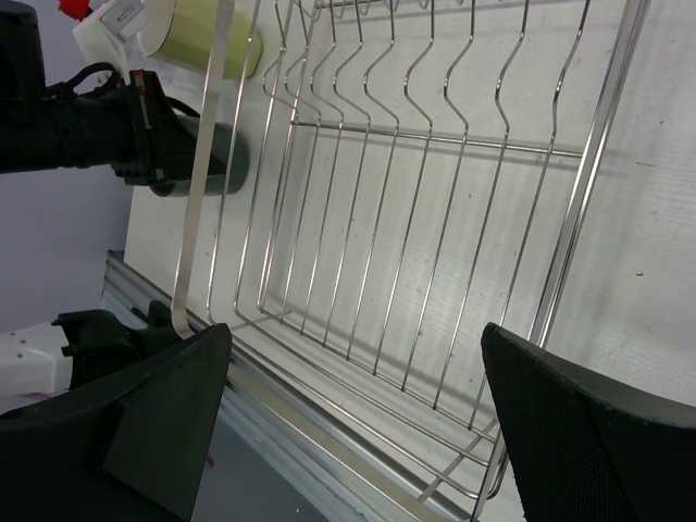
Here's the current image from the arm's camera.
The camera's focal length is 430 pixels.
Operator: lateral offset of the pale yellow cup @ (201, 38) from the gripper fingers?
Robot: left by 15.5 cm
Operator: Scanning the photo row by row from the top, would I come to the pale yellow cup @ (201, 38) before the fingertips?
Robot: yes
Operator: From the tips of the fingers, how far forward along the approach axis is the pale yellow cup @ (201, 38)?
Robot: roughly 36.7 cm
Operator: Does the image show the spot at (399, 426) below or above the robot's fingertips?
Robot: below
